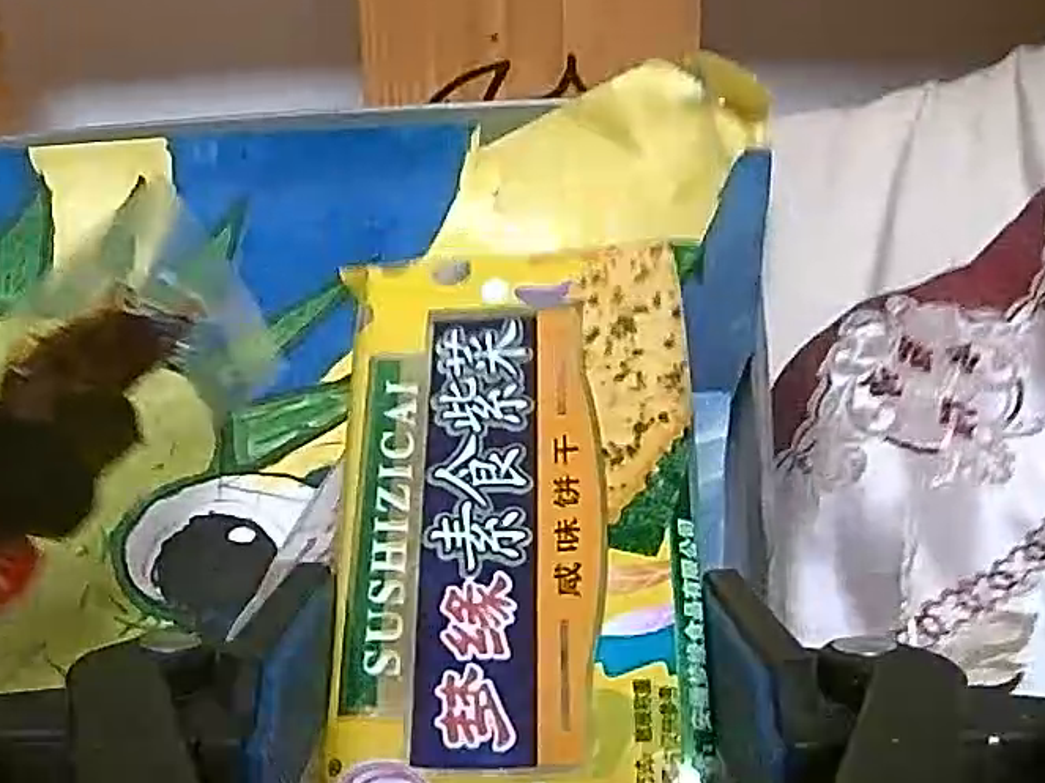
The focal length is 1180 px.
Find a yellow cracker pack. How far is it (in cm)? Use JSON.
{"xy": [517, 758], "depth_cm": 11.6}
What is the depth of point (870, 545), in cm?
21.8
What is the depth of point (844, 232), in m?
0.291
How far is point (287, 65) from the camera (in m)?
0.423
